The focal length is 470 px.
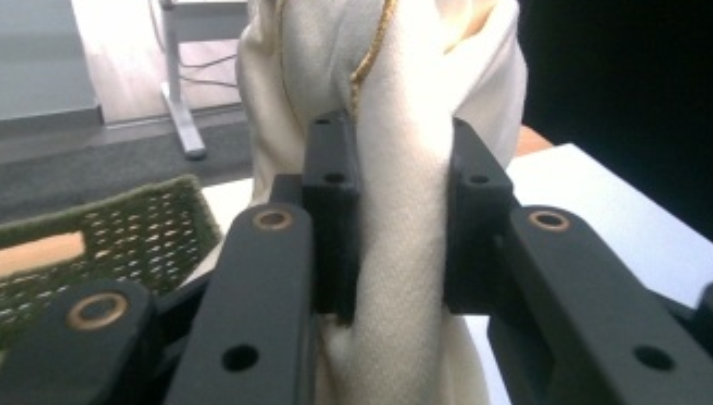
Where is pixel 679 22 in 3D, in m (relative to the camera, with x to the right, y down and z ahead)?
(0.714, -0.397, 1.035)

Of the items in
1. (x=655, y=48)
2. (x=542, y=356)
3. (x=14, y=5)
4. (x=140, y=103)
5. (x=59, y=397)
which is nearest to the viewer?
(x=59, y=397)

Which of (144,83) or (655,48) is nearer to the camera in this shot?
(655,48)

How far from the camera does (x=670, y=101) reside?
3.520ft

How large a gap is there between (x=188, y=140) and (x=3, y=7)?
2.040 feet

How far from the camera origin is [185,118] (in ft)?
5.543

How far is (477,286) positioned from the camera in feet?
0.300

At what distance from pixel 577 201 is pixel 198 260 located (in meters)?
0.481

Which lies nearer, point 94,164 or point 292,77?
point 292,77

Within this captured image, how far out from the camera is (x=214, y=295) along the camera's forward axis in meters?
0.062

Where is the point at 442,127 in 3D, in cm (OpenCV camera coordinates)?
(1.7, -1.5, 9.5)

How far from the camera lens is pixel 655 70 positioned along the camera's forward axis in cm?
110.3

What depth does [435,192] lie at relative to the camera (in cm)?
9.1

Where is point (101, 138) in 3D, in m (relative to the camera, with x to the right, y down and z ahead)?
(-0.871, -0.219, 1.583)

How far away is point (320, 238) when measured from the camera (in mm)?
87

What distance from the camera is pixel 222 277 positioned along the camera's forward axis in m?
0.065

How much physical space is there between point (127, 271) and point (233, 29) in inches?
60.75

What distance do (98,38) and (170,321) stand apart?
2.481 meters

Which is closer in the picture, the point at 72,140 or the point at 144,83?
the point at 72,140

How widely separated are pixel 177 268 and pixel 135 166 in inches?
49.02

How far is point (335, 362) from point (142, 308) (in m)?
0.041

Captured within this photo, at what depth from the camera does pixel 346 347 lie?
0.294ft

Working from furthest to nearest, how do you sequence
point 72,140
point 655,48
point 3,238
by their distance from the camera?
point 72,140 → point 655,48 → point 3,238
